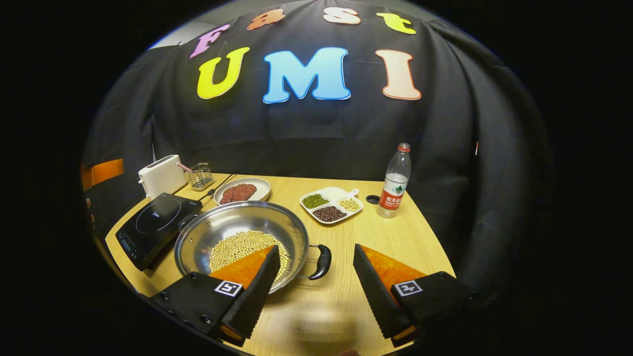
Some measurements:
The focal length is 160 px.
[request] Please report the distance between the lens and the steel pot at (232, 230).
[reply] ~33.3 centimeters
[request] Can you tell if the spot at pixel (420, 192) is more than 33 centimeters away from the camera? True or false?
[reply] true
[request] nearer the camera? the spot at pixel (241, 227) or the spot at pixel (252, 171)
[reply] the spot at pixel (241, 227)
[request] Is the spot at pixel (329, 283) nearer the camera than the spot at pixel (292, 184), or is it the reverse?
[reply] the spot at pixel (329, 283)
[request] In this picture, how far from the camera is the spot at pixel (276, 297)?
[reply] ~19.8 centimeters
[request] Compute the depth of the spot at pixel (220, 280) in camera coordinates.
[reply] ~6.5 centimeters
